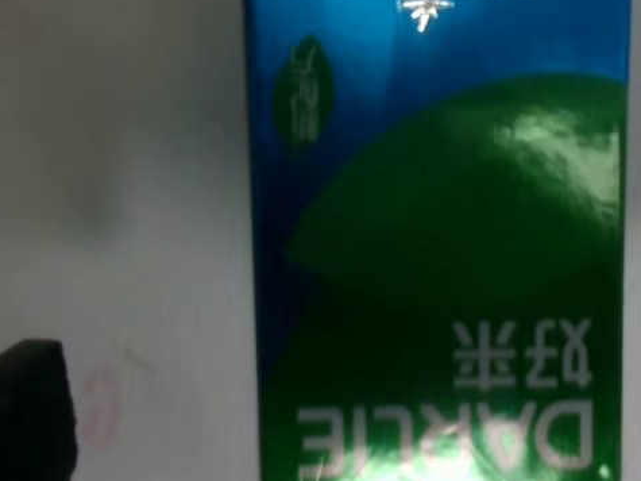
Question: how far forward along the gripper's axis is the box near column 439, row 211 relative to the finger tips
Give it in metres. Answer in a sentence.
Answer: Projected onto the approach axis, the distance from the fingertips to the box near column 439, row 211 comes to 0.006 metres.

